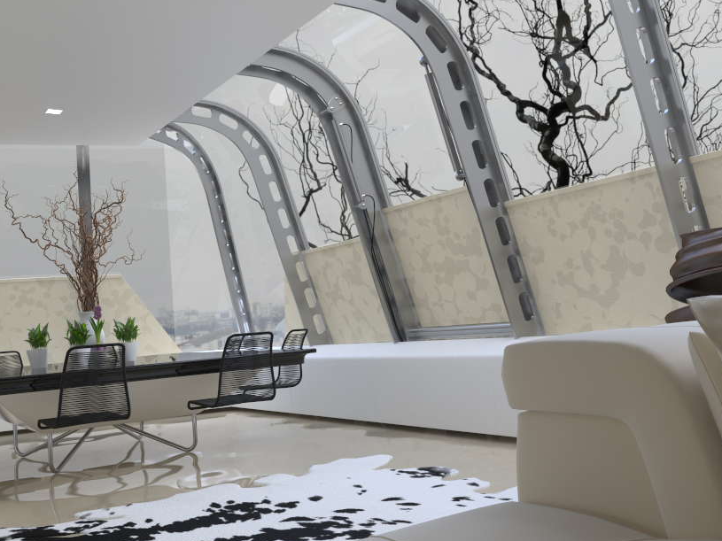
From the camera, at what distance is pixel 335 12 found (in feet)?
19.2

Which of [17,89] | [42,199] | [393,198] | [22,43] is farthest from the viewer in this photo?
[42,199]

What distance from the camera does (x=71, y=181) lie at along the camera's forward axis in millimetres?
9028

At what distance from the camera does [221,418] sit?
8.71m

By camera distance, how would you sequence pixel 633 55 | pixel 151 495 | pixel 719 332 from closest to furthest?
1. pixel 719 332
2. pixel 633 55
3. pixel 151 495

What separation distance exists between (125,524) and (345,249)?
4.12 metres

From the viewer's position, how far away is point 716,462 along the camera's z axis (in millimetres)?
1483

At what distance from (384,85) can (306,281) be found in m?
2.63

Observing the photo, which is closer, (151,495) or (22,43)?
(151,495)

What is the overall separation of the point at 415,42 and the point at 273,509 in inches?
130

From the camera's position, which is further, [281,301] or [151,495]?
[281,301]

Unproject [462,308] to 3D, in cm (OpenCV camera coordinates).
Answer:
(85, 32, 654)

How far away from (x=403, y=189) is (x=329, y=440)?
2.20 m

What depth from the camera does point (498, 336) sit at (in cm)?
616

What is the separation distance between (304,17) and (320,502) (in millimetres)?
2987

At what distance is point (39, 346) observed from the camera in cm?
650

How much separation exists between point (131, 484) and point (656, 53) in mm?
4174

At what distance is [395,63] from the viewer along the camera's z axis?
6.23 meters

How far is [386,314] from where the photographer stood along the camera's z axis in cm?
702

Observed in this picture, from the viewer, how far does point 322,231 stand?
26.3 feet

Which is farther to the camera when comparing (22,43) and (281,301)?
(281,301)

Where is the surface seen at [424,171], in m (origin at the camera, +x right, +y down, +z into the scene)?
(0.53, -0.82, 6.47)

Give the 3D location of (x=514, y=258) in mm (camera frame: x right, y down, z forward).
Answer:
(1162, -94, 5925)
